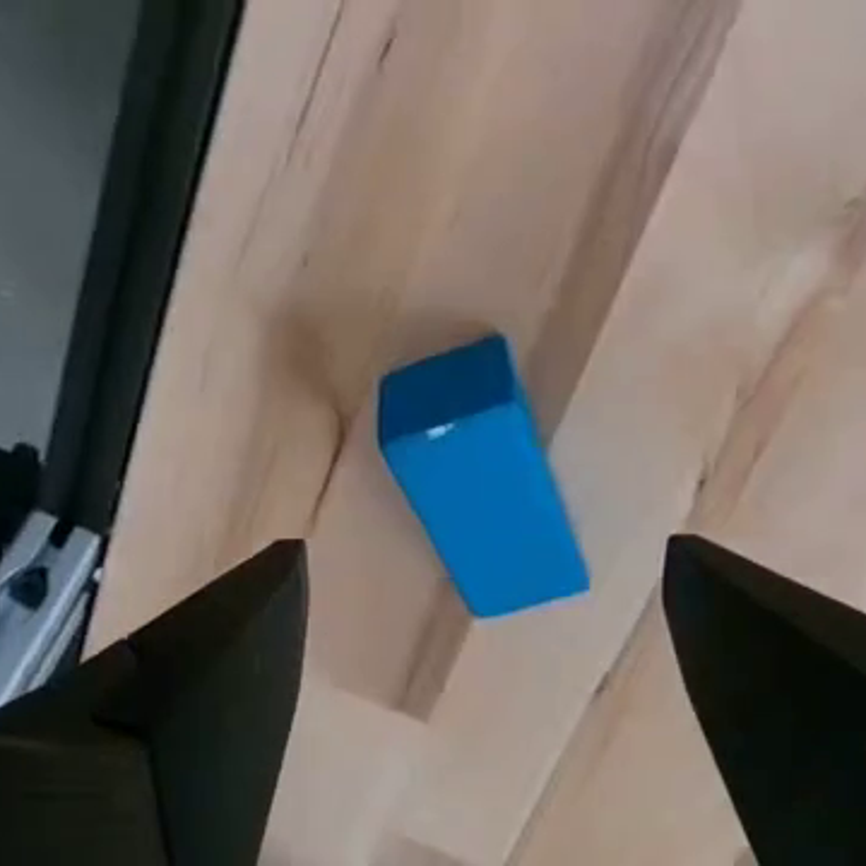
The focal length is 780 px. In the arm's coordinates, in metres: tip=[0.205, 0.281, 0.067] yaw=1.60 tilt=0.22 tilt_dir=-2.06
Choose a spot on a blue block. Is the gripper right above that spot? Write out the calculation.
Blue block: at (477, 477)
Going straight down, the gripper lands at: (523, 460)
Gap right in the image ≈ -0.010 m
Gap up in the image ≈ -0.004 m
Image right, in the arm's axes = (cos(yaw), sin(yaw)) = (cos(1.60), sin(1.60)) = (-0.029, 1.000)
Image up, in the arm's axes = (-sin(yaw), cos(yaw)) = (-1.000, -0.029)
Move = gap right * image right + gap up * image up = -0.010 * (-0.029, 1.000) + (-0.004) * (-1.000, -0.029) = (0.004, -0.010) m
Target = tip + move = (0.205, 0.281) + (0.004, -0.010) = (0.209, 0.271) m
Distance to move = sqrt(0.004^2 + (-0.010)^2) = 0.011 m
Lined up (within 0.02 m)? 0.011 < 0.02, so yes
